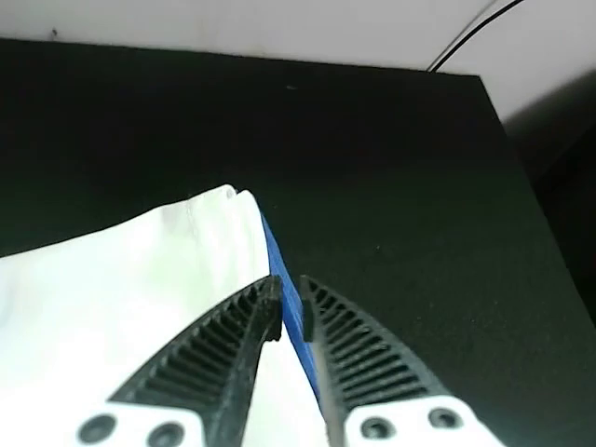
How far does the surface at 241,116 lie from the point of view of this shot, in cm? The depth is 30.6 centimetres.
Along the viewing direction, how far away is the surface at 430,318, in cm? That's 28.4 centimetres.
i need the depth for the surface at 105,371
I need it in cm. 21.0 centimetres or so.
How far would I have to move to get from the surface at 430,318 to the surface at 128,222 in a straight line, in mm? ~203 millimetres
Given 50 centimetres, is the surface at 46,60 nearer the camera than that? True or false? True
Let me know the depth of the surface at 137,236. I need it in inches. Close to 9.6 inches.
